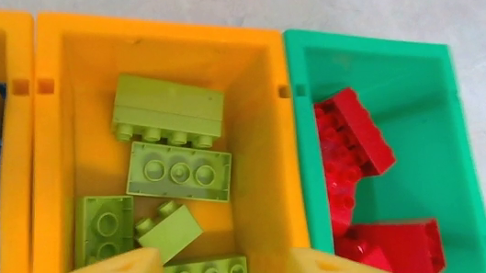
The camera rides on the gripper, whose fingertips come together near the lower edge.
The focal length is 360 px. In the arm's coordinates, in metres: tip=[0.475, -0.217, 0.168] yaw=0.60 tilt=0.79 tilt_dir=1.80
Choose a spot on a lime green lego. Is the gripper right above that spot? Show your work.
Lime green lego: pixel (154, 108)
Spot straight below the gripper: (144, 245)
Error right in the image ≈ -0.004 m
Error up in the image ≈ 0.076 m
Image right, in the arm's axes = (cos(yaw), sin(yaw)) = (cos(0.60), sin(0.60)) = (0.825, 0.565)
Image up, in the arm's axes = (-sin(yaw), cos(yaw)) = (-0.565, 0.825)
Move = error right × image right + error up × image up = -0.004 × (0.825, 0.565) + 0.076 × (-0.565, 0.825) = (-0.046, 0.060) m
Target = tip + move = (0.475, -0.217) + (-0.046, 0.060) = (0.429, -0.157) m
Length of the move = √((-0.046)² + 0.060²) = 0.076 m
Lined up (within 0.02 m)? 0.076 ≥ 0.02, so no
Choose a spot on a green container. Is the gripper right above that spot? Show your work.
Green container: pixel (403, 81)
Spot straight below the gripper: (144, 245)
Error right in the image ≈ 0.154 m
Error up in the image ≈ 0.102 m
Image right, in the arm's axes = (cos(yaw), sin(yaw)) = (cos(0.60), sin(0.60)) = (0.825, 0.565)
Image up, in the arm's axes = (-sin(yaw), cos(yaw)) = (-0.565, 0.825)
Move = error right × image right + error up × image up = 0.154 × (0.825, 0.565) + 0.102 × (-0.565, 0.825) = (0.069, 0.171) m
Target = tip + move = (0.475, -0.217) + (0.069, 0.171) = (0.544, -0.046) m
Length of the move = √(0.069² + 0.171²) = 0.184 m
Lined up (within 0.02 m)? 0.184 ≥ 0.02, so no
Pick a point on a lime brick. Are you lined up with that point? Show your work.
Lime brick: pixel (163, 170)
Spot straight below the gripper: (144, 245)
Error right in the image ≈ 0.006 m
Error up in the image ≈ 0.043 m
Image right, in the arm's axes = (cos(yaw), sin(yaw)) = (cos(0.60), sin(0.60)) = (0.825, 0.565)
Image up, in the arm's axes = (-sin(yaw), cos(yaw)) = (-0.565, 0.825)
Move = error right × image right + error up × image up = 0.006 × (0.825, 0.565) + 0.043 × (-0.565, 0.825) = (-0.019, 0.039) m
Target = tip + move = (0.475, -0.217) + (-0.019, 0.039) = (0.456, -0.178) m
Length of the move = √((-0.019)² + 0.039²) = 0.043 m
Lined up (within 0.02 m)? 0.043 ≥ 0.02, so no
